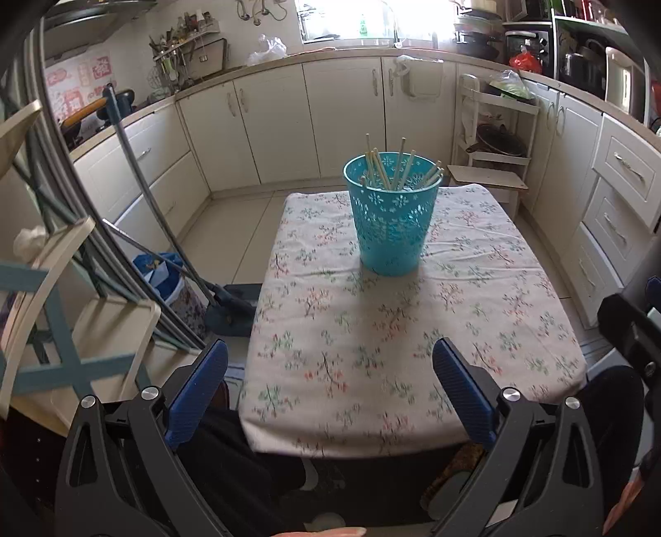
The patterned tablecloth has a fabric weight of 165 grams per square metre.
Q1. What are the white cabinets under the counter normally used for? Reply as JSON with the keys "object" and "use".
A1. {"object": "white cabinets", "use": "storing kitchen items"}

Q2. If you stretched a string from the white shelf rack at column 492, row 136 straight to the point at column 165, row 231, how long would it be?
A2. 136.4 cm.

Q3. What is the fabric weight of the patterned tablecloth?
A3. 165 grams per square metre

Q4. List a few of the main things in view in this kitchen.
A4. Basket, sticks, table with cloth, cabinets, shelf rack

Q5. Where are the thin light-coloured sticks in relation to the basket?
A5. The thin sticks are standing in the basket.

